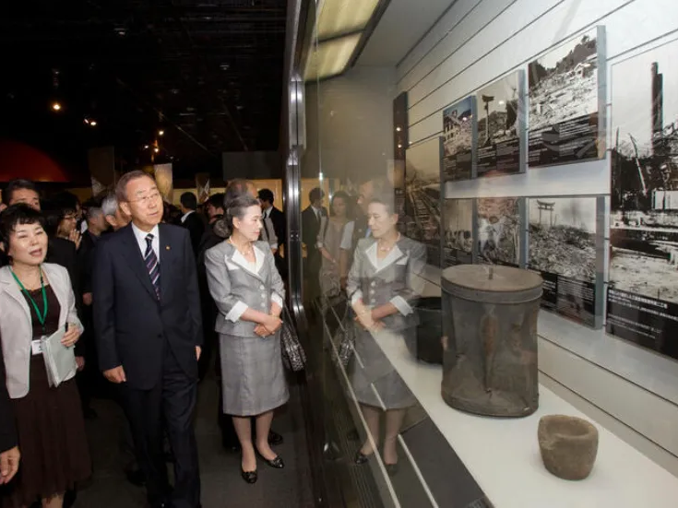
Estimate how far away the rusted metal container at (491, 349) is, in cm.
111.7
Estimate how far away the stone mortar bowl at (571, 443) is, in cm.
89.7
